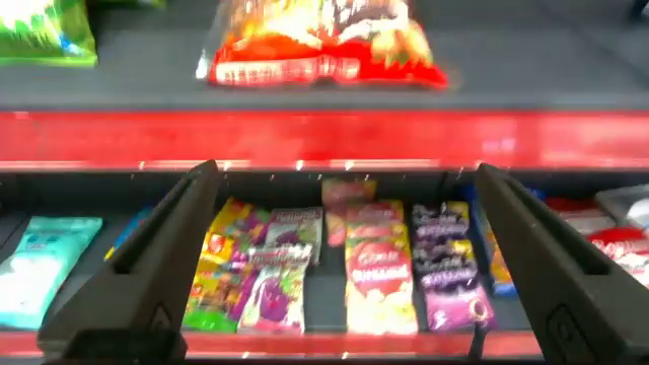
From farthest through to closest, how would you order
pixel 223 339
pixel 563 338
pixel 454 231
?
pixel 454 231 > pixel 223 339 > pixel 563 338

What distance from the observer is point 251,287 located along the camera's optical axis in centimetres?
55.2

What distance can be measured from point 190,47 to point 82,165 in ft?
0.439

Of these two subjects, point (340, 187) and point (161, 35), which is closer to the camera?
point (161, 35)

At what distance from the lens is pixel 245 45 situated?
0.785 ft

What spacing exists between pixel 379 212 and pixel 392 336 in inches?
9.01

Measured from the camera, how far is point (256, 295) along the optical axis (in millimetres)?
541

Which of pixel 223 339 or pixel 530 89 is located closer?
pixel 530 89

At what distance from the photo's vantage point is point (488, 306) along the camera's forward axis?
0.542 m

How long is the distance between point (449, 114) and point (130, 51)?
0.270m

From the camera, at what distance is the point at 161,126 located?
225 millimetres

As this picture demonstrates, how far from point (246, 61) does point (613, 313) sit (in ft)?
0.781

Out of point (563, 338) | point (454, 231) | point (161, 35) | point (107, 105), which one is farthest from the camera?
point (454, 231)

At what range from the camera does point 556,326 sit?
8.6cm

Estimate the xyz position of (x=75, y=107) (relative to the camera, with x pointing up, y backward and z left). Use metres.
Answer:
(0.056, -0.225, 0.168)

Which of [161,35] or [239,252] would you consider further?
[239,252]

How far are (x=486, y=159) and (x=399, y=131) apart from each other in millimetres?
65

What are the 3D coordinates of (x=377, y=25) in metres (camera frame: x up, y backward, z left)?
(0.113, -0.228, -0.037)

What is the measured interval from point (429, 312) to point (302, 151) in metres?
0.422

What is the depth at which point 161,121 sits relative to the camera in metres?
0.224

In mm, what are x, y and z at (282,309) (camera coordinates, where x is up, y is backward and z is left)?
(-188, -527, 66)

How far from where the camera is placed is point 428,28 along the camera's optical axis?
0.327 m

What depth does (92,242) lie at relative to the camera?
0.628 meters
